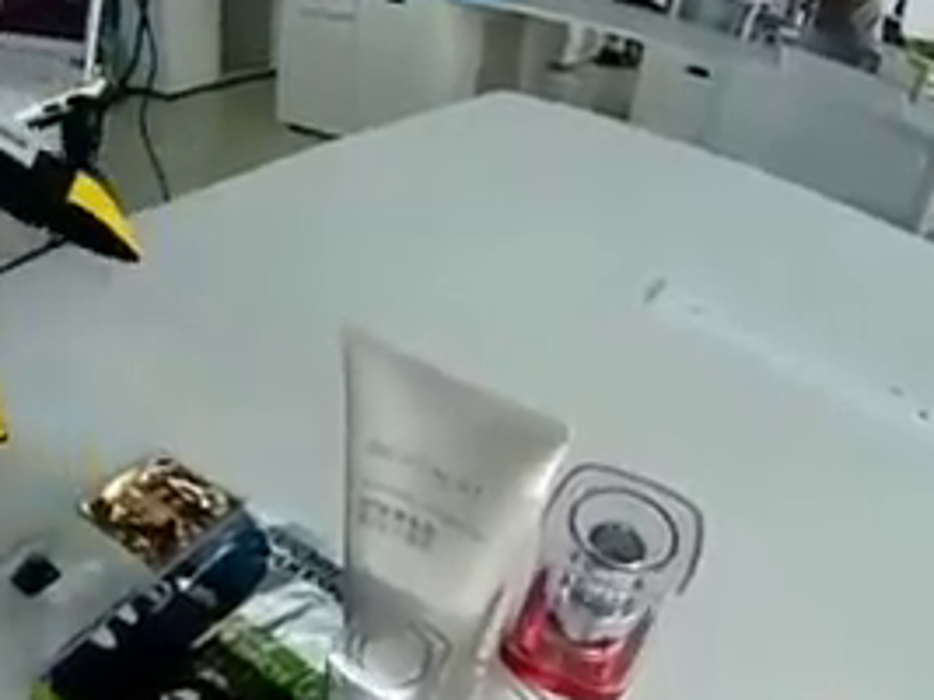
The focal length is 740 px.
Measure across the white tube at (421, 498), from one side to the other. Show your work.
True size: about 5.0 cm
Opposite edges: (348, 471), (528, 538)
Apparent size = sqrt((528 - 348)^2 + (538 - 471)^2) = 192 px
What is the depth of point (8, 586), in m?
0.325
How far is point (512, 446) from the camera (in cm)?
16.5
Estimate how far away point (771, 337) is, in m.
0.567
